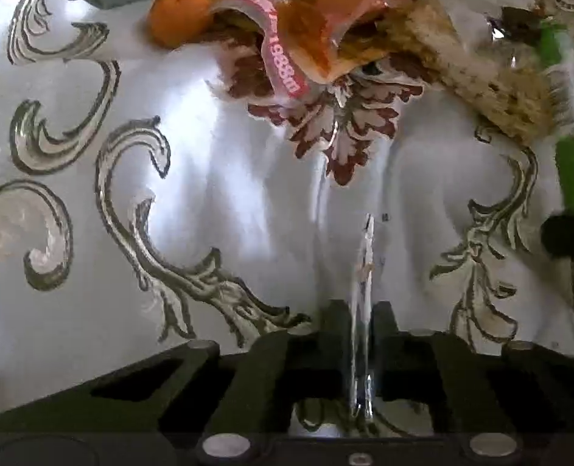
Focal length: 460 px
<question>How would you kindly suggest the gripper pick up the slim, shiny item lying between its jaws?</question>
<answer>Close the jaws slowly and gently around its middle, taking care not to snag the fabric underneath.</answer>
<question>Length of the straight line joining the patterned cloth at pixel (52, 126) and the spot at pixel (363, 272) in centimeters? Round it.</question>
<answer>13 cm</answer>
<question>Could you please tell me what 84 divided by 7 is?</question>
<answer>It is 12.</answer>
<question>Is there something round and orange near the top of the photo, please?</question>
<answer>Yes, a round orange item is partly visible near the top edge.</answer>
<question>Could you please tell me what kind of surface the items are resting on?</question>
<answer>They are resting on a shiny, pale grey cloth decorated with scrolling patterns.</answer>
